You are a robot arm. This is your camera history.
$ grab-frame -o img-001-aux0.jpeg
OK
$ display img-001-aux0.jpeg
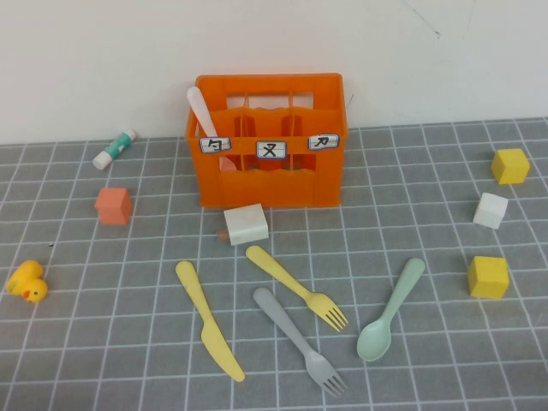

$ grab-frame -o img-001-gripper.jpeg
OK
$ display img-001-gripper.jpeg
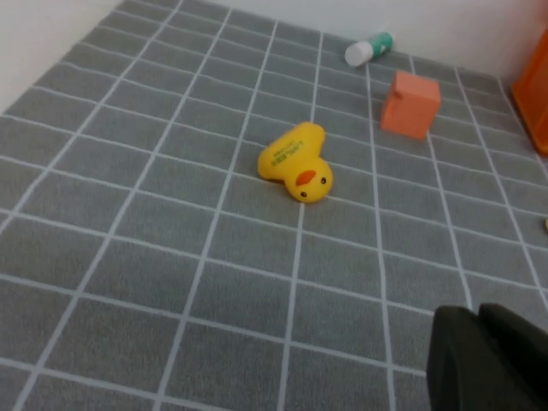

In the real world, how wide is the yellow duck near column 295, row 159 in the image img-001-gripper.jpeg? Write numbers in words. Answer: Forty millimetres
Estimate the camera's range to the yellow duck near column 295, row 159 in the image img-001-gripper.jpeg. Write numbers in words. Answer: Two hundred ninety-seven millimetres
